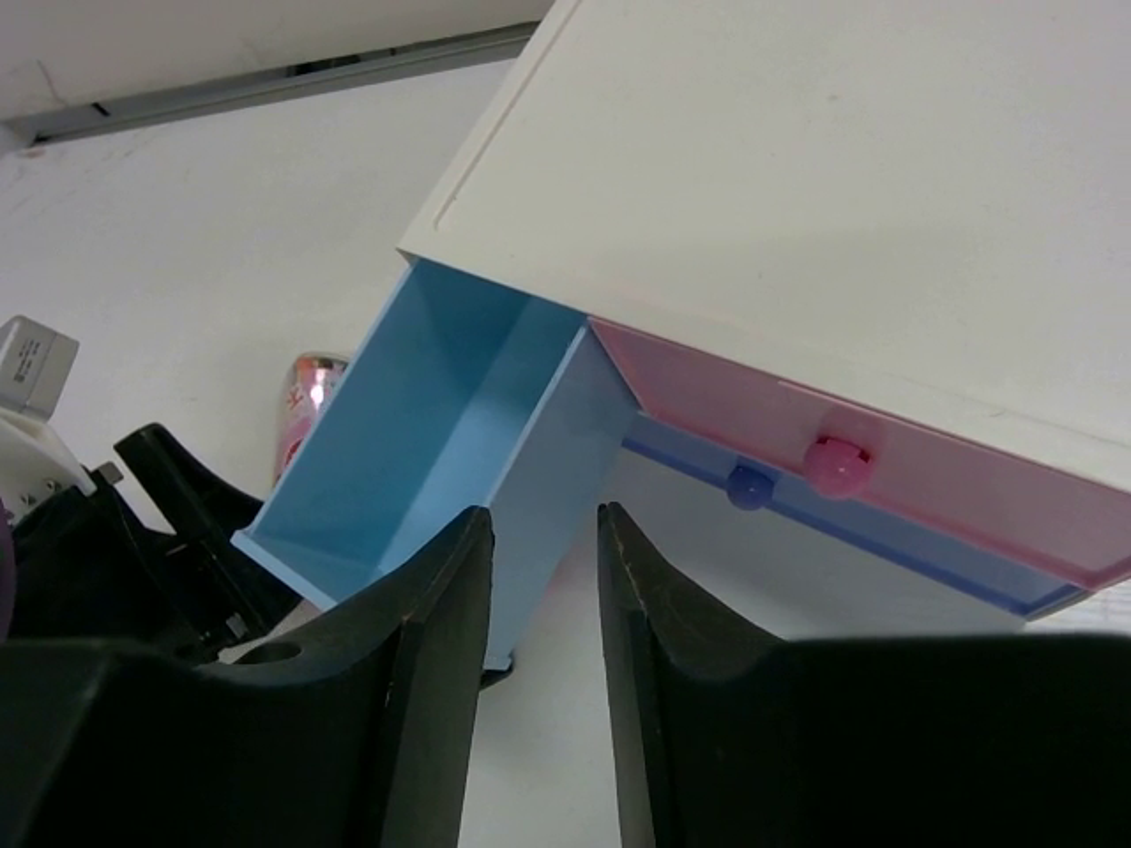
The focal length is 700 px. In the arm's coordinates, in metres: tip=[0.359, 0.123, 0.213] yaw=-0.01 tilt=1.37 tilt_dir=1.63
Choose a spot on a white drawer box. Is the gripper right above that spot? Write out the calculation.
White drawer box: at (849, 195)
Where the gripper would land: (586, 555)
Error right in the image ≈ 0.078 m
Error up in the image ≈ 0.089 m
Image right, in the arm's axes = (cos(yaw), sin(yaw)) = (cos(-0.01), sin(-0.01)) = (1.000, -0.010)
Image up, in the arm's axes = (-sin(yaw), cos(yaw)) = (0.010, 1.000)
Move = error right × image right + error up × image up = 0.078 × (1.000, -0.010) + 0.089 × (0.010, 1.000) = (0.079, 0.088) m
Target = tip + move = (0.359, 0.123) + (0.079, 0.088) = (0.438, 0.211) m
Distance to move = √(0.079² + 0.088²) = 0.118 m
Lined up (within 0.02 m)? 0.118 ≥ 0.02, so no
